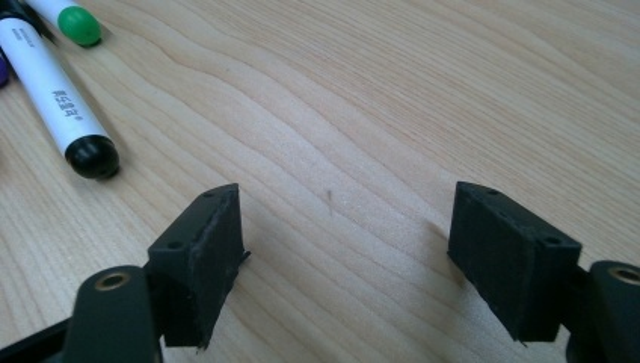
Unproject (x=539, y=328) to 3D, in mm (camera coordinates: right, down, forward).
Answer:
(44, 29, 65)

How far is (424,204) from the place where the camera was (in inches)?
4.46

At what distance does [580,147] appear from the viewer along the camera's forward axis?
0.411ft

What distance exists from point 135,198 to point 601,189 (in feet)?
0.542

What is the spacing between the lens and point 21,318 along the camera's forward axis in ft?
0.314

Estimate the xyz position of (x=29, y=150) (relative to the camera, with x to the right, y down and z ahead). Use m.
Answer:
(-0.111, -0.012, 0.124)

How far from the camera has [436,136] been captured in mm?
127

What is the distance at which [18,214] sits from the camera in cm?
11.1

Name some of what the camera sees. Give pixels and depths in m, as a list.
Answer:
- black-capped marker (65, 106): 0.116 m

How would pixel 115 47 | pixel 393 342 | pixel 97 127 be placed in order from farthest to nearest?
pixel 115 47
pixel 97 127
pixel 393 342

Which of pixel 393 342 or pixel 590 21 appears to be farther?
pixel 590 21

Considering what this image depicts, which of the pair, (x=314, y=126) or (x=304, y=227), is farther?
(x=314, y=126)

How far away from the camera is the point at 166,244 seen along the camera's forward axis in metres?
0.062

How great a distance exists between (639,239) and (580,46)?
9.7 cm

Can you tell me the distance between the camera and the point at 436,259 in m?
0.104

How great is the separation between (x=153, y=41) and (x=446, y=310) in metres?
0.167

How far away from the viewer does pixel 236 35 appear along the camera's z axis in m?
0.157

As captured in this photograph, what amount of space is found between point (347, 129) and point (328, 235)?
0.146ft
